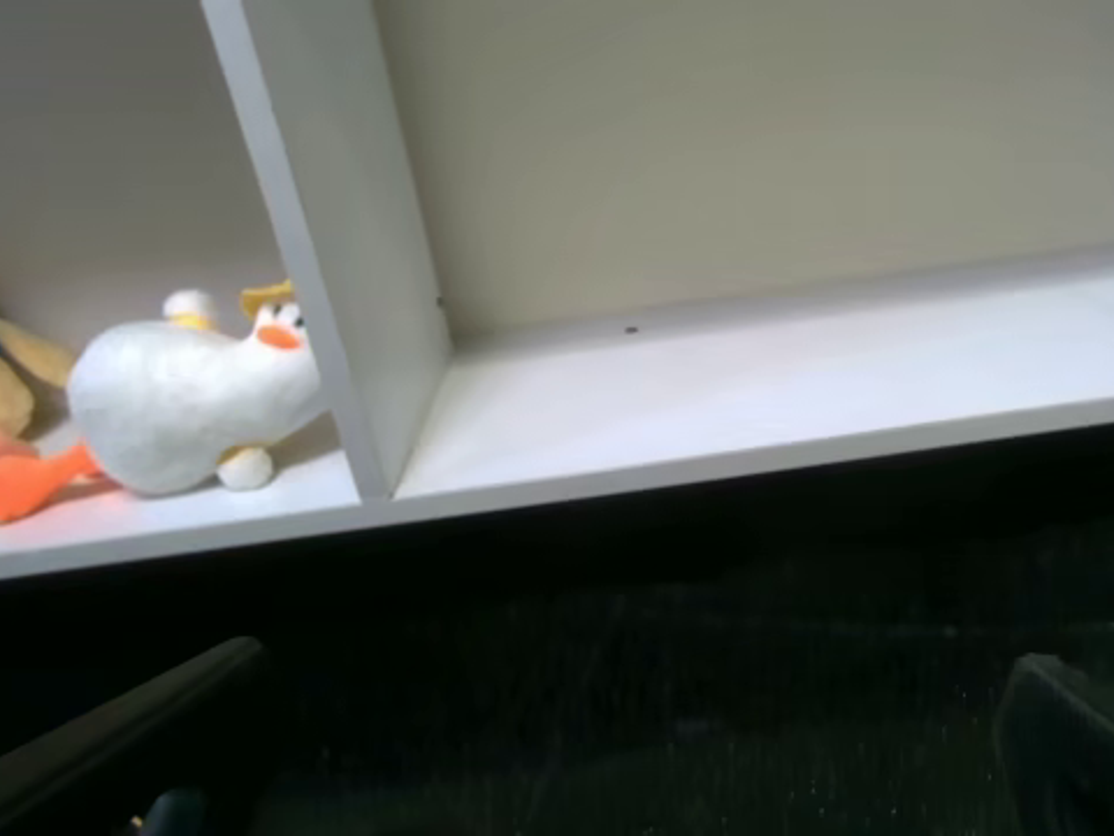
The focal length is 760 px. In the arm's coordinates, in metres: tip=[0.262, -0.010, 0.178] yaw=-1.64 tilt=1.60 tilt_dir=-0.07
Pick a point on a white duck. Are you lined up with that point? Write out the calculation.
White duck: pixel (186, 395)
Where the gripper would land if lowered vertically: below the picture
Offset right in the picture: about -0.199 m
Offset up in the picture: about 0.207 m
Picture right, in the arm's axes = (cos(yaw), sin(yaw)) = (cos(-1.64), sin(-1.64)) = (-0.069, -0.998)
Picture up, in the arm's axes = (-sin(yaw), cos(yaw)) = (0.998, -0.069)
Move = offset right * picture right + offset up * picture up = -0.199 * (-0.069, -0.998) + 0.207 * (0.998, -0.069) = (0.220, 0.184) m
Goal = tip + move = (0.262, -0.010) + (0.220, 0.184) = (0.482, 0.174) m
Length of the move = sqrt(0.220^2 + 0.184^2) = 0.287 m
Lined up (within 0.02 m)? 0.287 >= 0.02, so no
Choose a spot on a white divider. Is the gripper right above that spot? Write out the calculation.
White divider: pixel (300, 47)
Where the gripper would land if lowered vertically: below the picture
Offset right in the picture: about -0.121 m
Offset up in the picture: about 0.241 m
Picture right, in the arm's axes = (cos(yaw), sin(yaw)) = (cos(-1.64), sin(-1.64)) = (-0.069, -0.998)
Picture up, in the arm's axes = (-sin(yaw), cos(yaw)) = (0.998, -0.069)
Move = offset right * picture right + offset up * picture up = -0.121 * (-0.069, -0.998) + 0.241 * (0.998, -0.069) = (0.249, 0.104) m
Goal = tip + move = (0.262, -0.010) + (0.249, 0.104) = (0.511, 0.094) m
Length of the move = sqrt(0.249^2 + 0.104^2) = 0.270 m
Lined up (within 0.02 m)? 0.270 >= 0.02, so no
